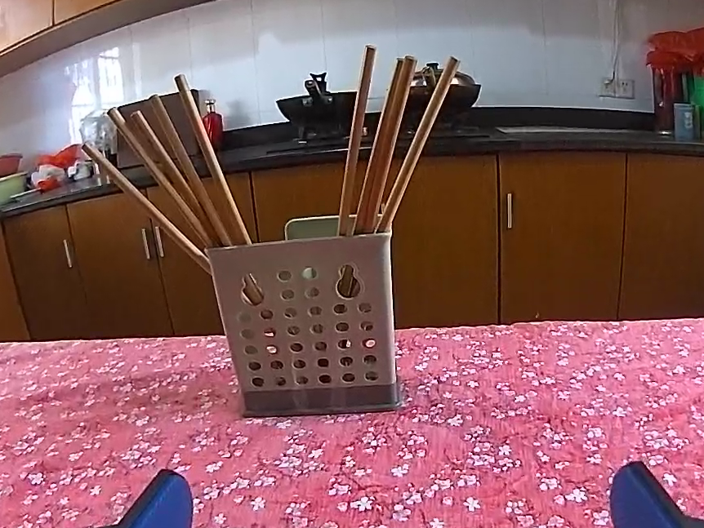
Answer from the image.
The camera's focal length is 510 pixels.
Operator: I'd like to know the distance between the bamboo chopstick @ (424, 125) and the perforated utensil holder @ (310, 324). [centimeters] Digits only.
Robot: 16.1
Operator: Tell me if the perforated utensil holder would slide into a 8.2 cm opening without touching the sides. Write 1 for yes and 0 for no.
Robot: 0
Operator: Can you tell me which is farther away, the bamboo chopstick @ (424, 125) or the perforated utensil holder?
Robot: perforated utensil holder
